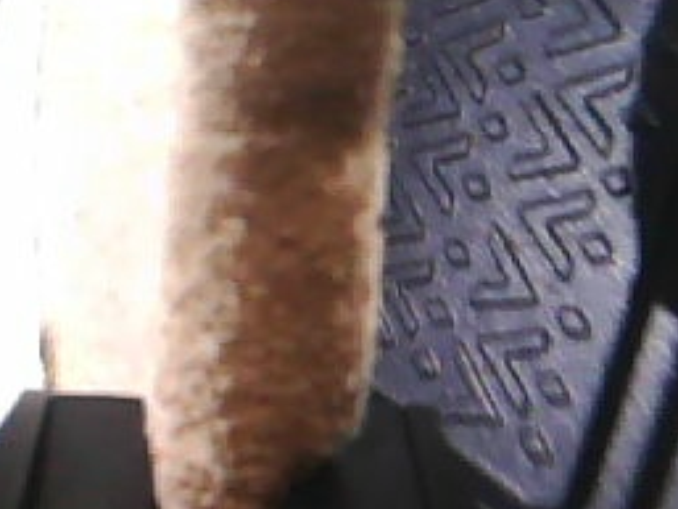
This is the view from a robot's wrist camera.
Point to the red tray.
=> no red tray visible
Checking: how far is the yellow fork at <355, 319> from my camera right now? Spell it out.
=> not found
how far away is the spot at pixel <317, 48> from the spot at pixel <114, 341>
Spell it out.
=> six centimetres
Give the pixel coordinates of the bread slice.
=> <228, 75>
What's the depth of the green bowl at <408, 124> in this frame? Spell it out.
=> no green bowl in view
